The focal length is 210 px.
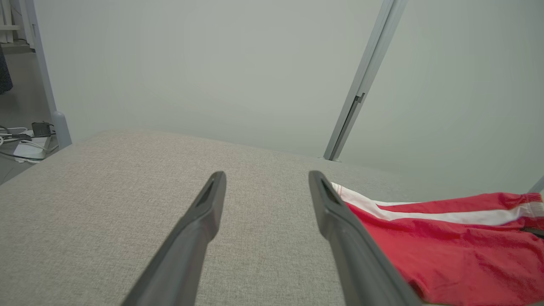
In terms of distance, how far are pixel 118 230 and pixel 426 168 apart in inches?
41.06

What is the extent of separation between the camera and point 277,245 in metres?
0.247

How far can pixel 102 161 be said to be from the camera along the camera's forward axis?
12.78 inches

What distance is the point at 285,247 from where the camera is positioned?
0.246 metres

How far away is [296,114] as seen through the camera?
2.403ft

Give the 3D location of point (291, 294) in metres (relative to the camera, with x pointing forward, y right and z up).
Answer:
(0.203, 0.019, -0.132)

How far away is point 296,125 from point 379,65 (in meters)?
0.330

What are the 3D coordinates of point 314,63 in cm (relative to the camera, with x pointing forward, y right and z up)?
(65.2, 13.5, 30.9)

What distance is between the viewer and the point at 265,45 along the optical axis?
0.622 m

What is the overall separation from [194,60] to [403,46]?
2.147 ft

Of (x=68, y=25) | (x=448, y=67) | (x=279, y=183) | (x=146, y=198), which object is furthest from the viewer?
(x=448, y=67)

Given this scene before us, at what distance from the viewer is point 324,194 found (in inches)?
3.36

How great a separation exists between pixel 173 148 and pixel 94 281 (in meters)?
0.264

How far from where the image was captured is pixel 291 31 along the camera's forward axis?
60.6 centimetres

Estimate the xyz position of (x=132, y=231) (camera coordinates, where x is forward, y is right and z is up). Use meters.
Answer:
(0.225, -0.154, -0.077)

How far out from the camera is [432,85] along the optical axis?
0.698 meters

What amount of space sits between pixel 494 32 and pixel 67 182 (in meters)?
1.132

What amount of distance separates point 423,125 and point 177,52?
890mm

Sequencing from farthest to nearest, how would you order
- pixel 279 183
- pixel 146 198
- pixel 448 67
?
pixel 448 67
pixel 279 183
pixel 146 198

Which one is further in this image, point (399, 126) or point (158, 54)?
point (399, 126)

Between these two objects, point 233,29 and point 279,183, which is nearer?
point 279,183

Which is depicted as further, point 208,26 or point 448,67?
point 448,67

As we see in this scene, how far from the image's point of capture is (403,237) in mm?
290
